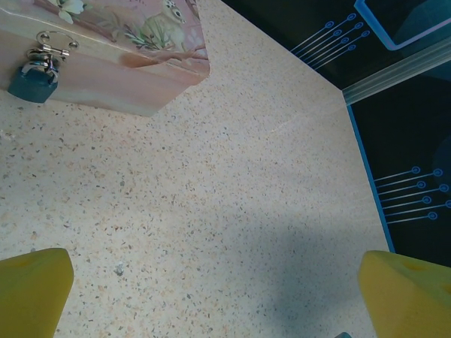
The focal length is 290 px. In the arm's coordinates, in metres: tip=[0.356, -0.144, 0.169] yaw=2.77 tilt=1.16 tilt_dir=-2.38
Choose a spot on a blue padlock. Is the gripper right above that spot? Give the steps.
Blue padlock: pixel (33, 80)
Going straight down, the gripper lands at: (51, 290)
Gap right in the picture ≈ -0.056 m
Gap up in the picture ≈ 0.122 m
Picture right, in the arm's axes = (cos(yaw), sin(yaw)) = (cos(2.77), sin(2.77)) = (-0.932, 0.363)
Picture up, in the arm's axes = (-sin(yaw), cos(yaw)) = (-0.363, -0.932)
Move = gap right * picture right + gap up * picture up = -0.056 * (-0.932, 0.363) + 0.122 * (-0.363, -0.932) = (0.008, -0.134) m
New position = tip + move = (0.356, -0.144) + (0.008, -0.134) = (0.364, -0.278) m
Length of the move = sqrt(0.008^2 + (-0.134)^2) = 0.134 m
Lined up (within 0.02 m)? 0.134 >= 0.02, so no
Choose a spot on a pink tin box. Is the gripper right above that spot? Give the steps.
Pink tin box: pixel (112, 67)
Going straight down, the gripper lands at: (51, 290)
Gap right in the picture ≈ -0.017 m, ignoring height (the point only appears right of the landing spot because of the viewpoint)
Gap up in the picture ≈ 0.142 m
Picture right, in the arm's axes = (cos(yaw), sin(yaw)) = (cos(2.77), sin(2.77)) = (-0.932, 0.363)
Picture up, in the arm's axes = (-sin(yaw), cos(yaw)) = (-0.363, -0.932)
Move = gap right * picture right + gap up * picture up = -0.017 * (-0.932, 0.363) + 0.142 * (-0.363, -0.932) = (-0.036, -0.139) m
New position = tip + move = (0.356, -0.144) + (-0.036, -0.139) = (0.320, -0.283) m
Length of the move = sqrt((-0.036)^2 + (-0.139)^2) = 0.144 m
Lined up (within 0.02 m)? 0.144 >= 0.02, so no
